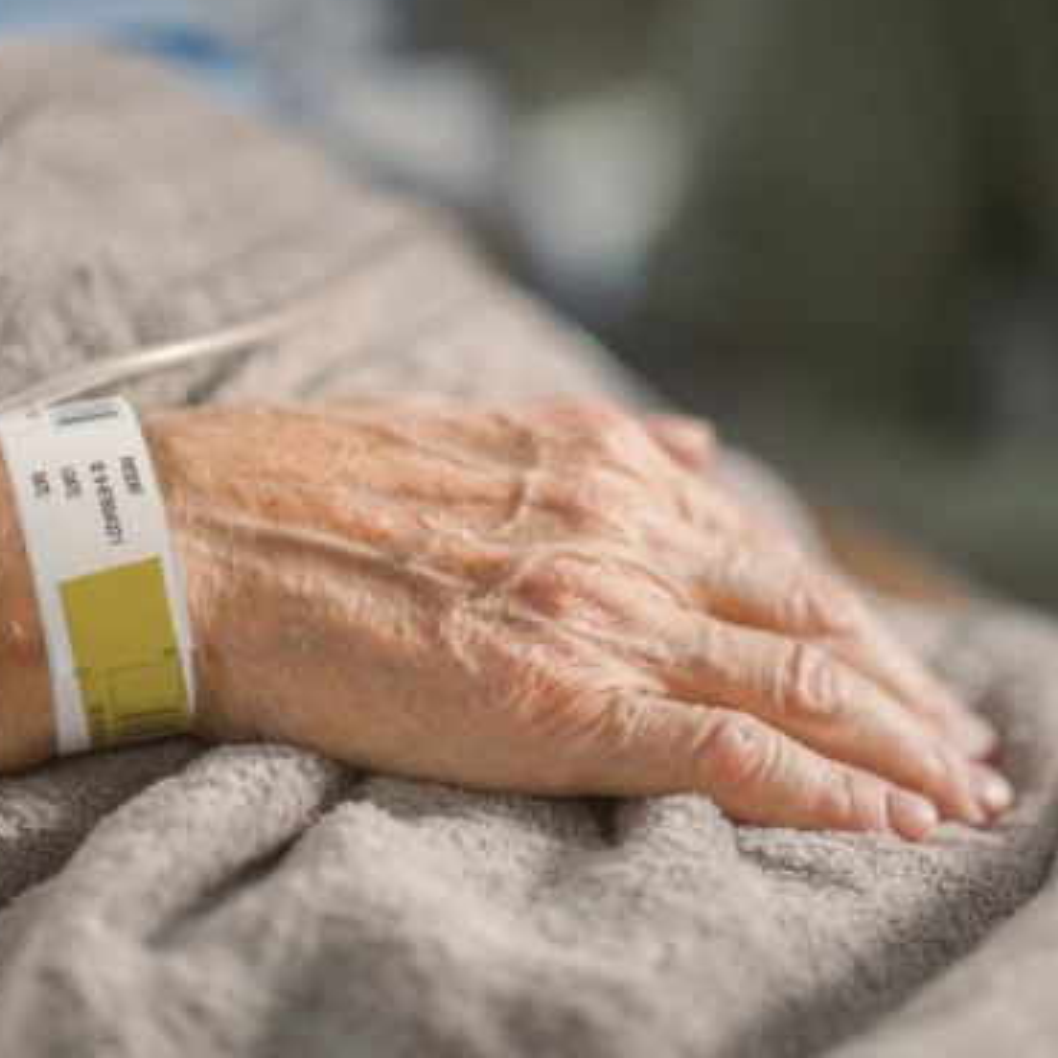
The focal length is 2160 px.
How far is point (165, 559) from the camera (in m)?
0.396
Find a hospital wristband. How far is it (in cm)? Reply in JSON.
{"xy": [102, 573], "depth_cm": 39.5}
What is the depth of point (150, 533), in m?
0.396
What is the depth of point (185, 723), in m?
0.402
